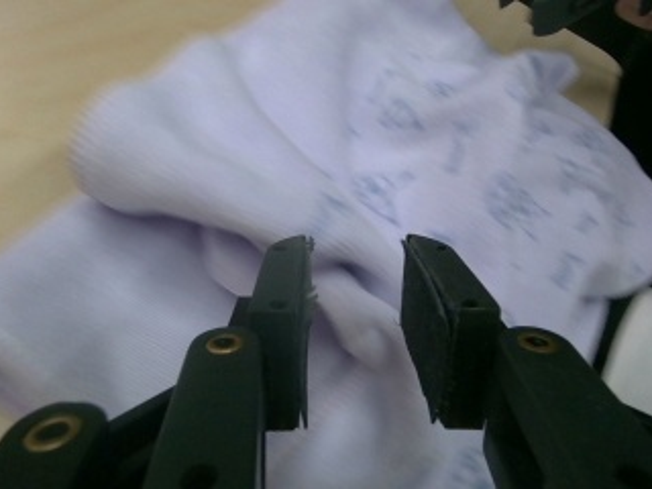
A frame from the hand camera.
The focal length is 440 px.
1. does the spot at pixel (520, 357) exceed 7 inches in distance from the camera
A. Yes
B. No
B. No
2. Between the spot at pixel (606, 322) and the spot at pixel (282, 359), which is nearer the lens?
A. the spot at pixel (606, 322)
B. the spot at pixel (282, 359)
B. the spot at pixel (282, 359)
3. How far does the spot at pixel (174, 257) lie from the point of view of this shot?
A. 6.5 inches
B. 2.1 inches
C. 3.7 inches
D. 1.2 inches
A. 6.5 inches
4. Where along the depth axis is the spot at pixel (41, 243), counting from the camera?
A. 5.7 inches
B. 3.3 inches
A. 5.7 inches
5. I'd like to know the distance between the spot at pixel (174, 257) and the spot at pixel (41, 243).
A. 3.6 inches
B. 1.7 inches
B. 1.7 inches
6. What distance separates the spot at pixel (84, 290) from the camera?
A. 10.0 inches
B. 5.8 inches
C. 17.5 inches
B. 5.8 inches
